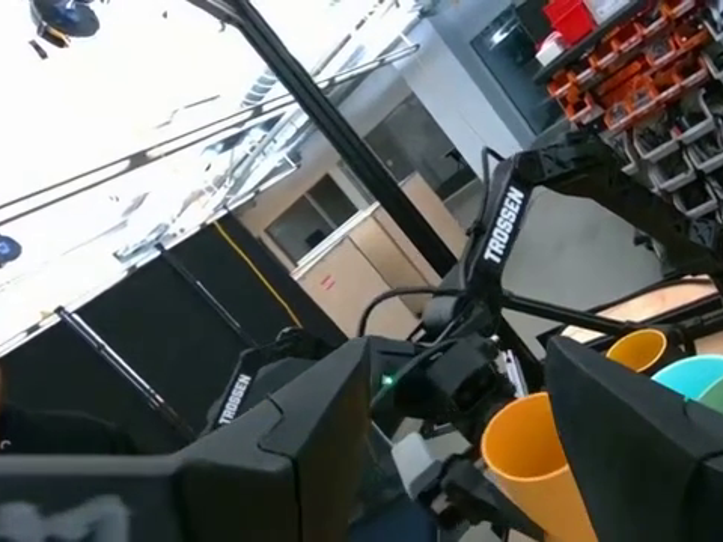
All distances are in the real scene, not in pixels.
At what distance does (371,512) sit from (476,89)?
4683 mm

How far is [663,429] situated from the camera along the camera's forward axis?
0.200ft

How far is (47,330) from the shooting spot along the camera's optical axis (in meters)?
2.145

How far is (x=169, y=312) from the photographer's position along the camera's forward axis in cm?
246.4

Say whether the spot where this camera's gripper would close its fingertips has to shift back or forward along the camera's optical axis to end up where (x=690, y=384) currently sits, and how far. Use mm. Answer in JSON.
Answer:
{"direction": "forward", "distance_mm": 249}

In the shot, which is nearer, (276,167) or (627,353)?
(627,353)

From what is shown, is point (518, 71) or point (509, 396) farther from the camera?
point (518, 71)

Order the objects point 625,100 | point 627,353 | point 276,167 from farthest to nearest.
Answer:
point 276,167 → point 625,100 → point 627,353

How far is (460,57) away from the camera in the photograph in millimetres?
5206

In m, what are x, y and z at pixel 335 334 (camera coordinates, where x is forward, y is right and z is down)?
(3.011, -0.153, 0.390)

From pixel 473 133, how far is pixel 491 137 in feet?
0.666

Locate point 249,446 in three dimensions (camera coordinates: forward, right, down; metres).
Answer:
(0.062, -0.014, 0.022)

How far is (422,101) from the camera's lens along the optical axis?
17.418 feet

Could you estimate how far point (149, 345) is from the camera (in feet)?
7.698

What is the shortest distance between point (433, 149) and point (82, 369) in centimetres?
409.3

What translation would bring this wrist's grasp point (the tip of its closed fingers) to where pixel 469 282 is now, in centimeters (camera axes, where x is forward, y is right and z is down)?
(39.8, 9.2, -0.7)

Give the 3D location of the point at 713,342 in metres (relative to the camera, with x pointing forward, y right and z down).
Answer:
(0.675, 0.524, 0.107)

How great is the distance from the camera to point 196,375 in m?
2.409

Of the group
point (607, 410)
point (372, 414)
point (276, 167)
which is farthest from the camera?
point (276, 167)

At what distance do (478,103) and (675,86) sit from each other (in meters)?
3.491

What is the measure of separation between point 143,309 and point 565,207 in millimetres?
3605

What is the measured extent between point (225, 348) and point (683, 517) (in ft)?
8.576

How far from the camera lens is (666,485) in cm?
6.0

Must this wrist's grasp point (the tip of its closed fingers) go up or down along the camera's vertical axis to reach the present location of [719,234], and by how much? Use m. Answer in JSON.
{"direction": "up", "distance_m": 0.072}

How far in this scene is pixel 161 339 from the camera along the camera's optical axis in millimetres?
2386

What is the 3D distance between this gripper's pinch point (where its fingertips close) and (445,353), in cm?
30.1

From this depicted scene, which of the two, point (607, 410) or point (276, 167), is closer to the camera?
point (607, 410)
